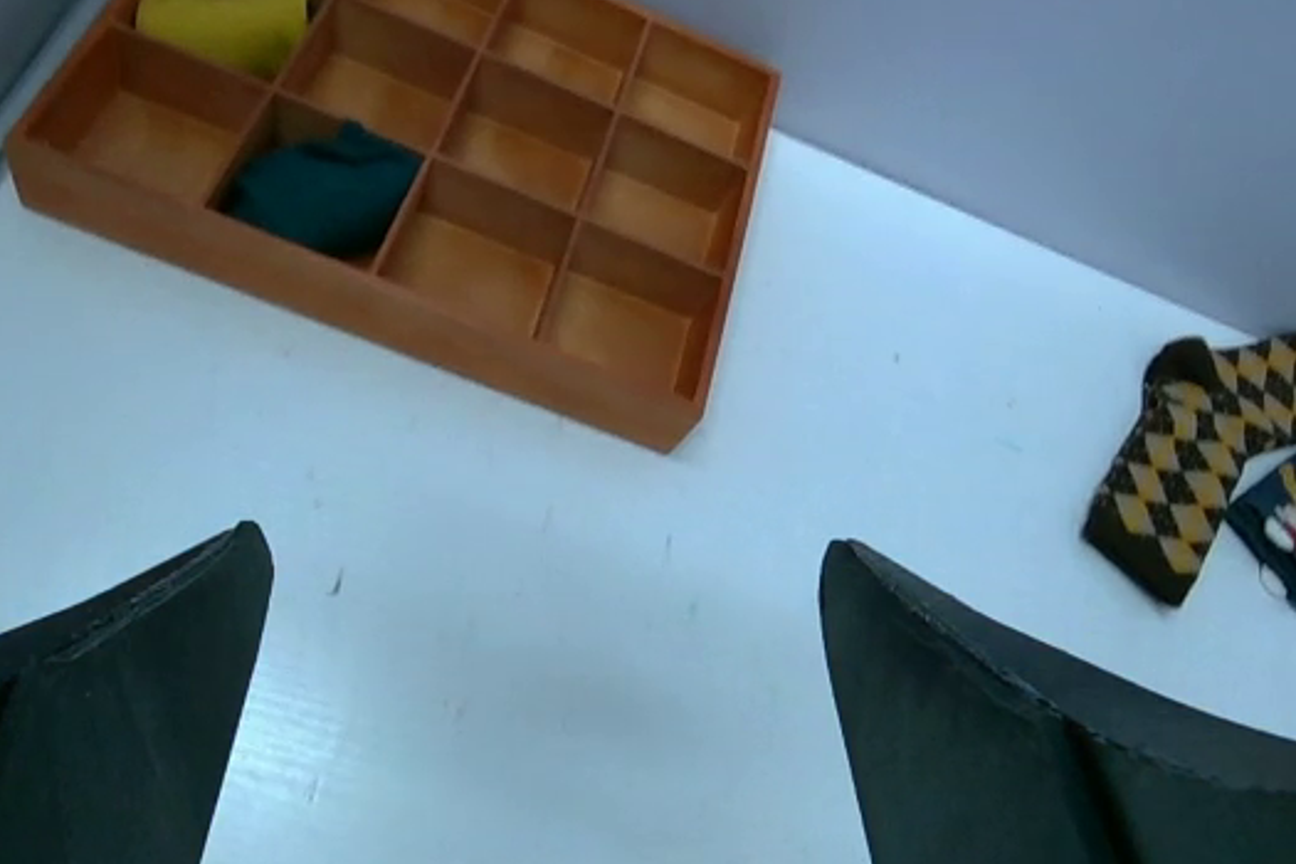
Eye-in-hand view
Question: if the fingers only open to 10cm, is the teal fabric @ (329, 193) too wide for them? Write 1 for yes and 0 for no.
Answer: 0

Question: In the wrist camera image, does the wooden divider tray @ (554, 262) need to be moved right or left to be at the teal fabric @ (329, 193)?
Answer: Left

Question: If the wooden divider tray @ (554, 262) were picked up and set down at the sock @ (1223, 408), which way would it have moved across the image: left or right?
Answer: Right

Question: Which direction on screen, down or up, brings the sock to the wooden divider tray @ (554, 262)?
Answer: Up

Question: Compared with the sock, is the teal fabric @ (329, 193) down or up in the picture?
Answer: Up

